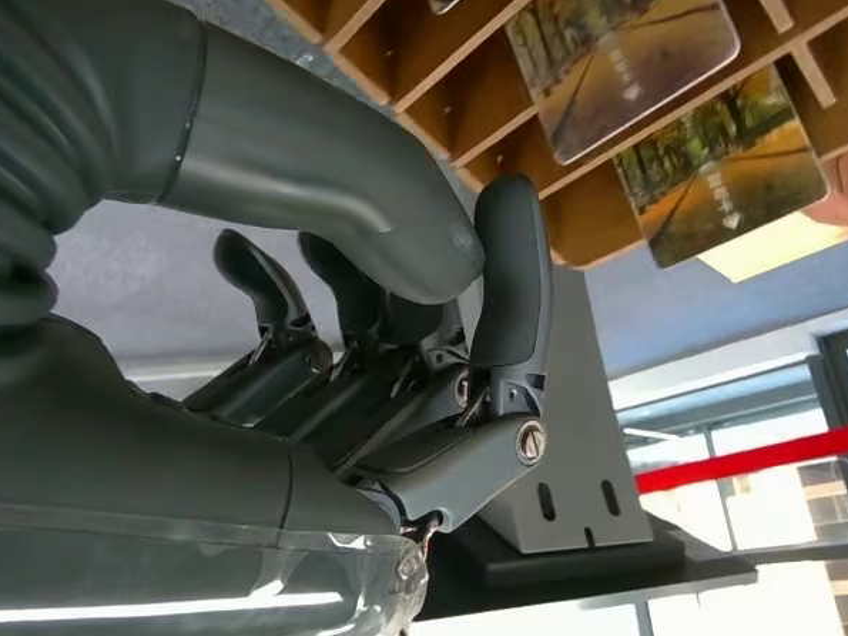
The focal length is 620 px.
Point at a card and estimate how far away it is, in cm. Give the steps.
Position in the image: (723, 171)
Opposite edges: (633, 205), (802, 129)
Span in the image = √((802 - 633)² + (205 - 129)²) = 185 px
Actual span ≈ 4.9 cm
Depth = focal length · actual span / span in the image = 620 · 4.9 / 185 = 16.4 cm
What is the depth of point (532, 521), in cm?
70.3
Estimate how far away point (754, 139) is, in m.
0.164
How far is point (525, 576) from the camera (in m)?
0.659
